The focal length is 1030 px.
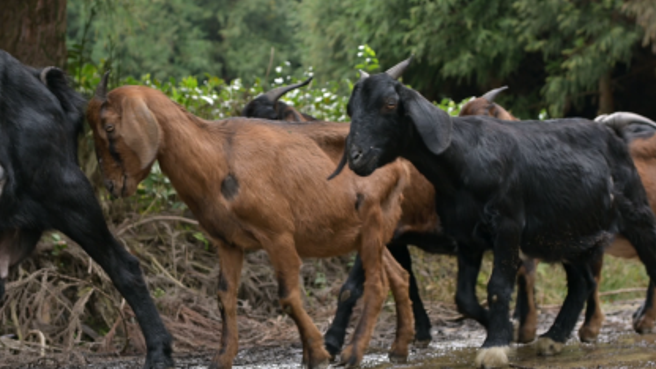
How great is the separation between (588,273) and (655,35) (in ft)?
44.4

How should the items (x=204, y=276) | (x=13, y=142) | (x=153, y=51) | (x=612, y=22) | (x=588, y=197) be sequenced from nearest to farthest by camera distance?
(x=13, y=142)
(x=588, y=197)
(x=204, y=276)
(x=612, y=22)
(x=153, y=51)

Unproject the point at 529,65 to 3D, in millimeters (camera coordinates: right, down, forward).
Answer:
(5199, -3078, 26717)

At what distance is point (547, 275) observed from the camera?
11.8 meters

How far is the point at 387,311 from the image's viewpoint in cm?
927

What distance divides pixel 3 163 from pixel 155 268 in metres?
2.99

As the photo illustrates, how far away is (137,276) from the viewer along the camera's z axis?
18.9 feet

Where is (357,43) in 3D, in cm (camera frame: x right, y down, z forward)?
(83, -403, 2952)

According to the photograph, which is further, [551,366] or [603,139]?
[603,139]

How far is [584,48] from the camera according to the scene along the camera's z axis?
2237 cm

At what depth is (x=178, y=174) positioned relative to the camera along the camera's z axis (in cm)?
572

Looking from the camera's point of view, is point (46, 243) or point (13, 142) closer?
point (13, 142)

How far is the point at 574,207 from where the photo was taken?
261 inches

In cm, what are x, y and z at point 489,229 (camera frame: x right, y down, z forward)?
(98, 27, 625)

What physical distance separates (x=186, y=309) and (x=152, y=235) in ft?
2.86

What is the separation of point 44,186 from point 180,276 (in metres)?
3.03

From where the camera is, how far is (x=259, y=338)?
7700mm

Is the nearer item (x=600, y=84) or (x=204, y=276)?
(x=204, y=276)

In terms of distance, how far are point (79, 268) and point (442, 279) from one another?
3.85m

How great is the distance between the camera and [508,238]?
6174 millimetres

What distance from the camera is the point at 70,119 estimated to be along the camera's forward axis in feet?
18.7

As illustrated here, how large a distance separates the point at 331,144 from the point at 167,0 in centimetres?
4669

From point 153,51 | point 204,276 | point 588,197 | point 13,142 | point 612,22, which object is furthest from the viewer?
point 153,51
